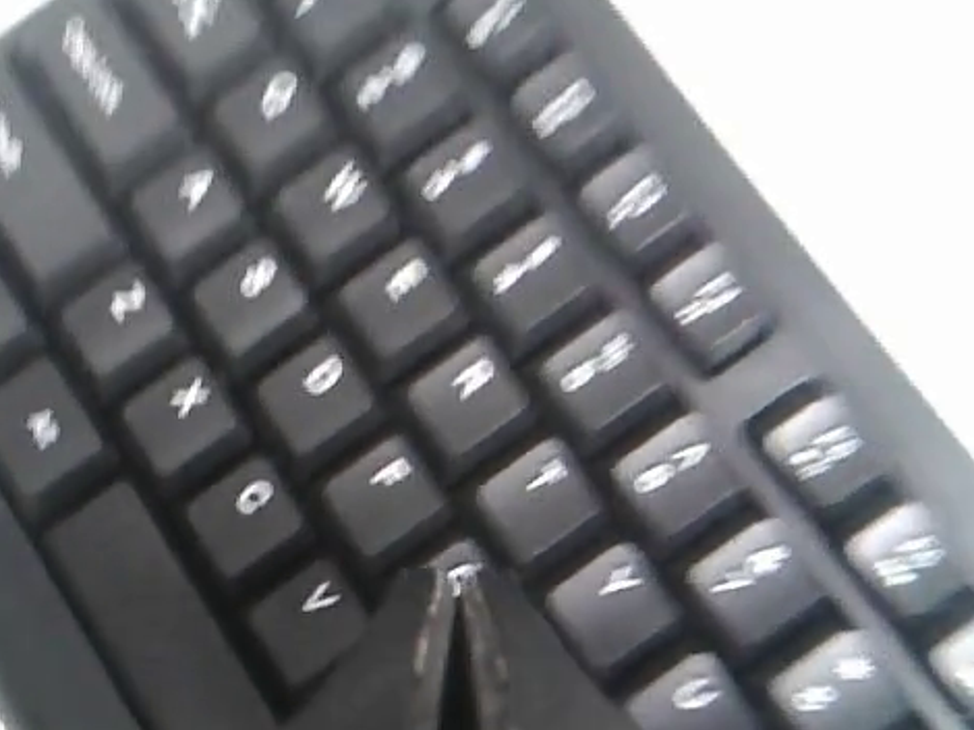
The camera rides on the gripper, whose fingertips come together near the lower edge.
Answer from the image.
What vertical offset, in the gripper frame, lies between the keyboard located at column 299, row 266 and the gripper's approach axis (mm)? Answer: Go 38 mm up.
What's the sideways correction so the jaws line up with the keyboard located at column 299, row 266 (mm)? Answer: Probably 24 mm to the left.
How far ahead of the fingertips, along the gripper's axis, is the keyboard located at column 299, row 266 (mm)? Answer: It's 60 mm.
